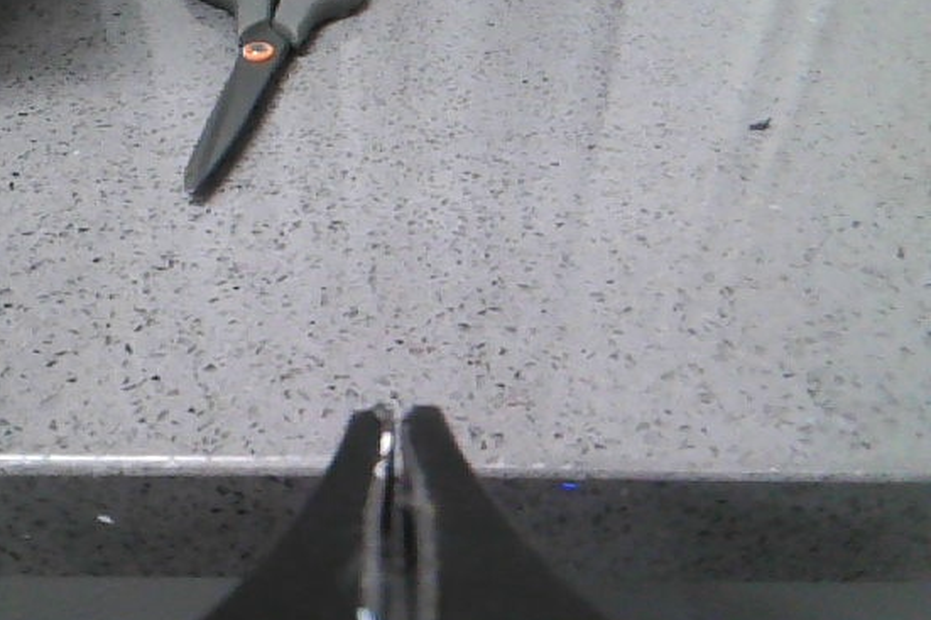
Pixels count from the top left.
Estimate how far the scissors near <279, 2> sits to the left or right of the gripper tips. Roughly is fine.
left by 43 mm
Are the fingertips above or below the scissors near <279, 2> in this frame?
below
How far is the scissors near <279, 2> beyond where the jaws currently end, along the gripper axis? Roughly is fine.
around 240 mm
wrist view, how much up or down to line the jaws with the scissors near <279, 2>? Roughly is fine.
up by 45 mm
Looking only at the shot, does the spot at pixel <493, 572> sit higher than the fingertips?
no
